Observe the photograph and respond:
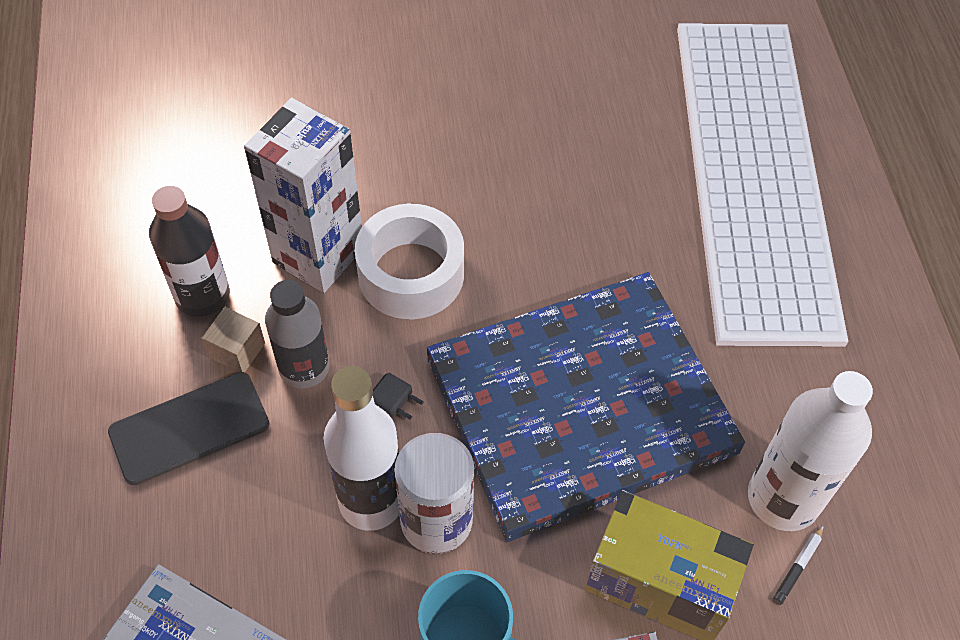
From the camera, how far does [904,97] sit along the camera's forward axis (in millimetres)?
2193

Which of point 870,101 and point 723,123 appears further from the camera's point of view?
point 870,101

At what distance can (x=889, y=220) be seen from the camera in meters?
1.246

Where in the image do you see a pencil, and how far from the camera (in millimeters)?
(798, 567), 1036 millimeters

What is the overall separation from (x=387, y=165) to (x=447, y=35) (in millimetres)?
206

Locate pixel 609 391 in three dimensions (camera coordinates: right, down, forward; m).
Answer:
(0.123, 0.068, 1.102)

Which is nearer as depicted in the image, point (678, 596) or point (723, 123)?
point (678, 596)

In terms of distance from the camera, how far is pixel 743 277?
1.185 m

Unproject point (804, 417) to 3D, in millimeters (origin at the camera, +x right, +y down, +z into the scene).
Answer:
(262, 79, 934)

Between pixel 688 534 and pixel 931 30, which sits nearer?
pixel 688 534

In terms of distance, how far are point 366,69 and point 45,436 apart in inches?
21.58

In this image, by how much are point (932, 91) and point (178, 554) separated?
1744mm

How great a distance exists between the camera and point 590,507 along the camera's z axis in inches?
41.79

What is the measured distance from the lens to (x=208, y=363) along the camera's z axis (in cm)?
114.3

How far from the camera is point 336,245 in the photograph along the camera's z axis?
3.785 ft

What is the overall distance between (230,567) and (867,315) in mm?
676

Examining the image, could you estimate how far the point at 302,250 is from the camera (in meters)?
1.137

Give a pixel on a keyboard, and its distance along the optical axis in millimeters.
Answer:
(758,189), 1243 millimeters

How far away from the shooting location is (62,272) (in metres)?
1.195
